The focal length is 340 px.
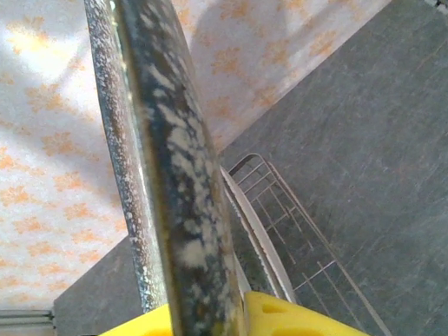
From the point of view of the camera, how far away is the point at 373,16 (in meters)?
0.612

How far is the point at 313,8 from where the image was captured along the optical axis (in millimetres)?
555

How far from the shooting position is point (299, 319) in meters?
0.072

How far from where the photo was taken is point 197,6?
0.483 m

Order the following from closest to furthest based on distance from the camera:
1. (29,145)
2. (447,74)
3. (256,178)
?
(447,74) → (29,145) → (256,178)

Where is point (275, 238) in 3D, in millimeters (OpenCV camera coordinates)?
(91, 124, 590)

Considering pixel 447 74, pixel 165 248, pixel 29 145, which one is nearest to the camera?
pixel 165 248

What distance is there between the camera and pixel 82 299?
2.807ft

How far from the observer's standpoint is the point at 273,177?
0.626m

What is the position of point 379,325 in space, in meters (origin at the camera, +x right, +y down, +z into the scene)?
(0.211, 0.214, 0.448)

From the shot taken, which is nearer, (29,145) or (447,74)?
(447,74)

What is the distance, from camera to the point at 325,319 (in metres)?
0.072

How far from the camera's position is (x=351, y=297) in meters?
0.487

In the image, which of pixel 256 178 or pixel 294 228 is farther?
pixel 256 178

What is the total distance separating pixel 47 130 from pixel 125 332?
1.784 ft

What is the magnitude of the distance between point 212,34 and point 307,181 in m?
0.285

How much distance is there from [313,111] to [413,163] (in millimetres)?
198

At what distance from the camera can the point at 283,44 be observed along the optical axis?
23.13 inches

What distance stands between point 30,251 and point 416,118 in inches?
31.25

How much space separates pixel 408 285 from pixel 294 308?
1.506 feet

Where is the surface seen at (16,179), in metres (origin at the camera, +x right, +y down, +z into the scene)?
(-0.355, 0.021, 0.584)

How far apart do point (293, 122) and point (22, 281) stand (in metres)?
0.733

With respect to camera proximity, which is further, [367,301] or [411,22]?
[411,22]
